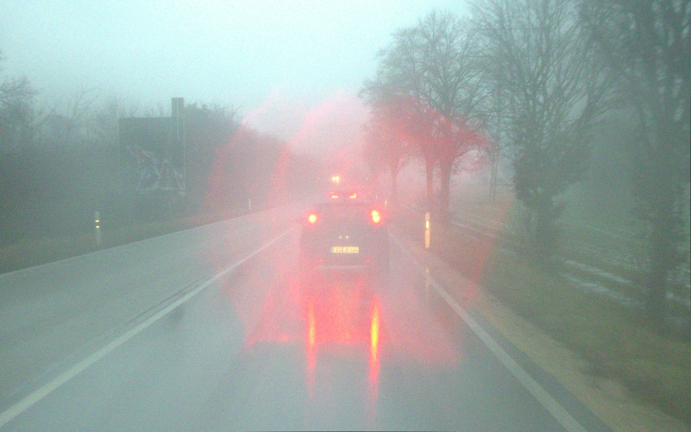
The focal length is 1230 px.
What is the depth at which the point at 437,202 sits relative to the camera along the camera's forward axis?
33889mm

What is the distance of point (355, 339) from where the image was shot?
21.4 meters

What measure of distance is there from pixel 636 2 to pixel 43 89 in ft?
186

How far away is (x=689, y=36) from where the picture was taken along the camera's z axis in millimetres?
20019

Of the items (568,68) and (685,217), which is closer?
(685,217)

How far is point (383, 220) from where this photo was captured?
70.6 feet

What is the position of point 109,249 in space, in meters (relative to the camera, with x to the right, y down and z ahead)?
(-6.46, 1.03, 34.14)

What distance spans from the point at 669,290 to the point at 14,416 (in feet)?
53.6

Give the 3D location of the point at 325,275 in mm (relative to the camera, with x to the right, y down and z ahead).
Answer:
(-304, 1092, 21355)

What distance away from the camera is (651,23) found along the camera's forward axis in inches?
776

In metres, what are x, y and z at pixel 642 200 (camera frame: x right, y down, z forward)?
(5.57, -0.20, 22.90)

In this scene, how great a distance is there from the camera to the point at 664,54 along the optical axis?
2025 centimetres

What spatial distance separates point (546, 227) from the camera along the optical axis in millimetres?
35553

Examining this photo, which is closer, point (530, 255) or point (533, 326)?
point (533, 326)

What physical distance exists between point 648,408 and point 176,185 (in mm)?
51506

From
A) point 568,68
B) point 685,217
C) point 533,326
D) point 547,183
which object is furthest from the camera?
point 547,183

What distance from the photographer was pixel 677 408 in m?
9.05

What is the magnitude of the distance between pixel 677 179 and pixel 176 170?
39.5 m

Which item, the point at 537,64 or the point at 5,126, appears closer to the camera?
the point at 537,64

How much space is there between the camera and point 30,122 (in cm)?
7189

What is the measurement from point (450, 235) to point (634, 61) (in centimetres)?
1217

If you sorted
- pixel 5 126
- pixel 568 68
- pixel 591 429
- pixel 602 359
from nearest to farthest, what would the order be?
1. pixel 591 429
2. pixel 602 359
3. pixel 568 68
4. pixel 5 126

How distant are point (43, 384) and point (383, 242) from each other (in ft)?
39.0
